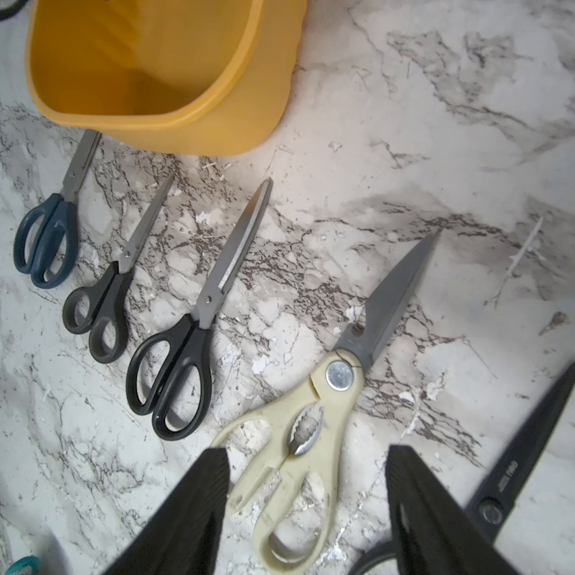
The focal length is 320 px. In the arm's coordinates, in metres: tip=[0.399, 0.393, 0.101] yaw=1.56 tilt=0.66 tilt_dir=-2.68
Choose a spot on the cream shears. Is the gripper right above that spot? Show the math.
Cream shears: at (338, 375)
Where the gripper would land: (345, 409)
Error right in the image ~ -0.003 m
Error up in the image ~ 0.016 m
Image right, in the arm's axes = (cos(yaw), sin(yaw)) = (cos(1.56), sin(1.56)) = (0.011, 1.000)
Image up, in the arm's axes = (-sin(yaw), cos(yaw)) = (-1.000, 0.011)
Move = error right * image right + error up * image up = -0.003 * (0.011, 1.000) + 0.016 * (-1.000, 0.011) = (-0.016, -0.003) m
New position = tip + move = (0.399, 0.393) + (-0.016, -0.003) = (0.383, 0.390) m
Distance to move = sqrt((-0.016)**2 + (-0.003)**2) = 0.016 m
Lined up (within 0.02 m)? 0.016 < 0.02, so yes
